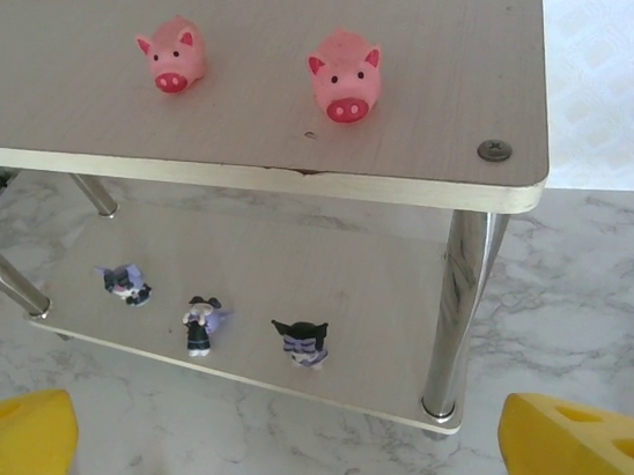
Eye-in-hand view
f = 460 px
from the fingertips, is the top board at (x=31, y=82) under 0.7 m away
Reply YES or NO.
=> YES
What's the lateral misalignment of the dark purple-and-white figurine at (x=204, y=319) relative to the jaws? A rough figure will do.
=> 0.08 m to the left
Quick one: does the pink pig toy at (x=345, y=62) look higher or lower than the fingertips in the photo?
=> higher
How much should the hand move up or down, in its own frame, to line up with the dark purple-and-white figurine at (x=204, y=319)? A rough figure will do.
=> 0.19 m down
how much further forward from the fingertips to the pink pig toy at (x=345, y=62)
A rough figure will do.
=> 0.14 m
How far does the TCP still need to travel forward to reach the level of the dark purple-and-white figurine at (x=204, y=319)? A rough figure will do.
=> 0.31 m
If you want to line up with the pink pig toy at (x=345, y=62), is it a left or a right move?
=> right
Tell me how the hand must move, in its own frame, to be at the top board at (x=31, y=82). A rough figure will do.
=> 0.17 m to the left / 0.04 m up / 0.24 m forward
